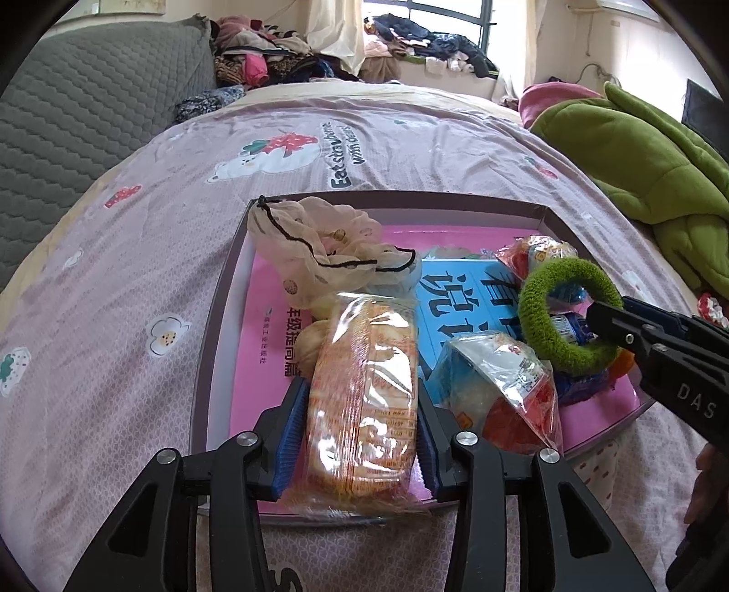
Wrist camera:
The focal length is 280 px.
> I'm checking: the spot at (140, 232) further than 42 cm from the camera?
no
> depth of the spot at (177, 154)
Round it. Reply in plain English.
37 cm, roughly.
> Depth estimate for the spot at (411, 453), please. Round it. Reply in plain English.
That's 9 cm.
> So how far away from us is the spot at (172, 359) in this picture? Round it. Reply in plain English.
It's about 15 cm away.
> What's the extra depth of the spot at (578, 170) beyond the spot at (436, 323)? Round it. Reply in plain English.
Something like 20 cm.
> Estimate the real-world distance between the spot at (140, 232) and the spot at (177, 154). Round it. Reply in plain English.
Just about 26 cm.
